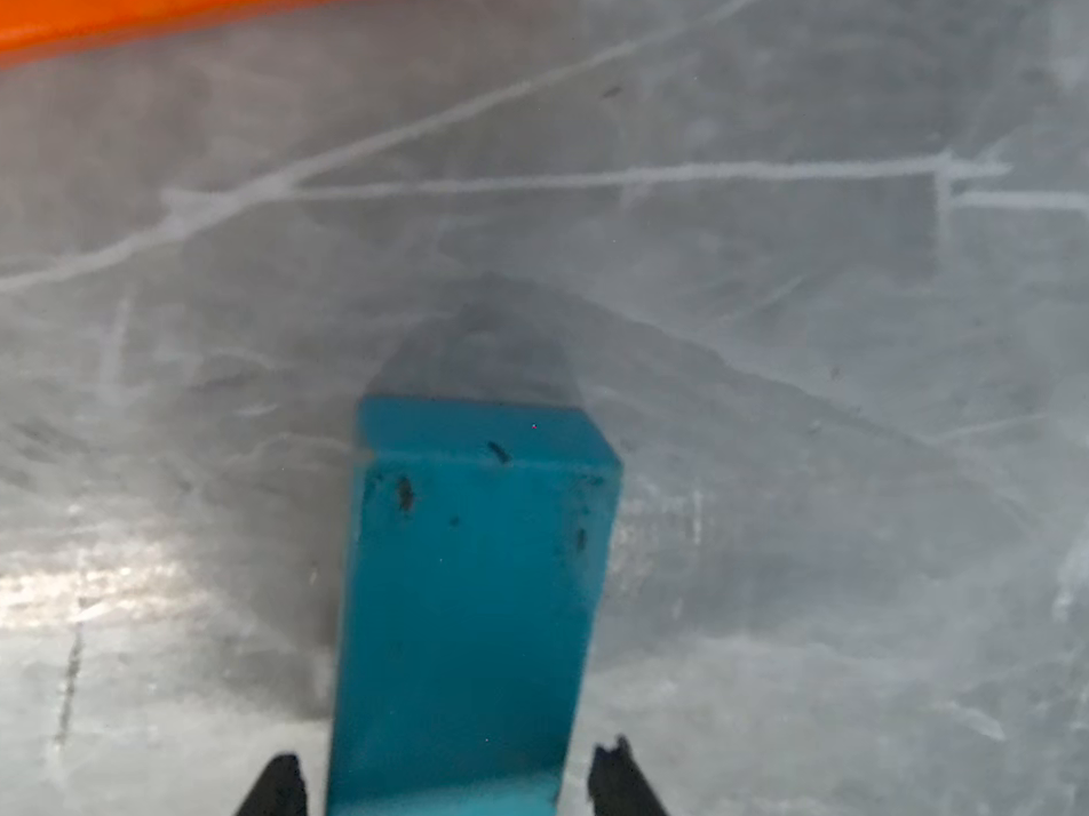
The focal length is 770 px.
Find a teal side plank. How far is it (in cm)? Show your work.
Pixel: (489, 487)
Endpoints: (334, 726), (566, 746)
Size in the image = √((566 - 334)² + (746 - 726)²) = 233 px
True size ≈ 2.6 cm
Distance = focal length · true size / size in the image = 770 · 2.6 / 233 = 8.6 cm
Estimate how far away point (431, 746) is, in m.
0.085
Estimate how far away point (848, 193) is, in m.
0.094
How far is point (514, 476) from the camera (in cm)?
7.9
